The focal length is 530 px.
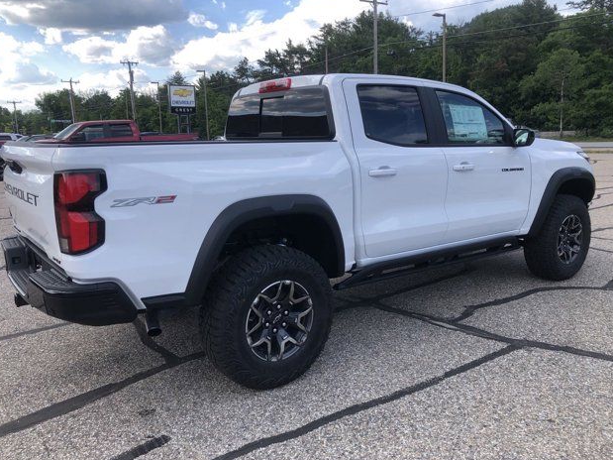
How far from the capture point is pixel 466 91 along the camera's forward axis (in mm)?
4613

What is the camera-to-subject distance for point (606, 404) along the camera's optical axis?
2938 millimetres

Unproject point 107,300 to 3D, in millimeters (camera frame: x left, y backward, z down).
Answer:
(1000, -2650, 356)

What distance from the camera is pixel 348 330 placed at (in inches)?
165

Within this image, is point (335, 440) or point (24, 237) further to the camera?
point (24, 237)

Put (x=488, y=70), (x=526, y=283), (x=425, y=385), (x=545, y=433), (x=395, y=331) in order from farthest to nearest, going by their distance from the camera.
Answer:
(x=488, y=70)
(x=526, y=283)
(x=395, y=331)
(x=425, y=385)
(x=545, y=433)

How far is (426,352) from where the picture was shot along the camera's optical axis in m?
3.72

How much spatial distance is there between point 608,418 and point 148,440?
2422 millimetres

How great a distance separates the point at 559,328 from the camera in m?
4.06

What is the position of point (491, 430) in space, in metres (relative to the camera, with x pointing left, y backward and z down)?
(-0.96, -2.73, 1.03)

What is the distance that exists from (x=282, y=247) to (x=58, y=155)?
137cm

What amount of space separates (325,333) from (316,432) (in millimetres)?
762

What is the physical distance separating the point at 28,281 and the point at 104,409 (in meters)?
0.86

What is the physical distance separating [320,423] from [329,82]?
2277mm

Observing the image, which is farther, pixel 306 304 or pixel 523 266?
pixel 523 266

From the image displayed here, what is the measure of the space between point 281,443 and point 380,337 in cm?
153

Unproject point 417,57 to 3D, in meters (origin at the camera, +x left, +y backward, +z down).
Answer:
(-15.44, -73.54, -23.92)

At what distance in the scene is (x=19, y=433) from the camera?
2808 millimetres

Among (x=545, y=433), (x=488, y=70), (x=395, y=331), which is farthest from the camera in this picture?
(x=488, y=70)

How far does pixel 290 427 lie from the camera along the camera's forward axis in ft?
9.28

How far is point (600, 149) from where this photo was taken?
29.2 meters

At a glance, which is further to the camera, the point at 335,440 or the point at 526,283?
the point at 526,283

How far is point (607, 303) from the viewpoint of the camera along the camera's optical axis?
4605 mm
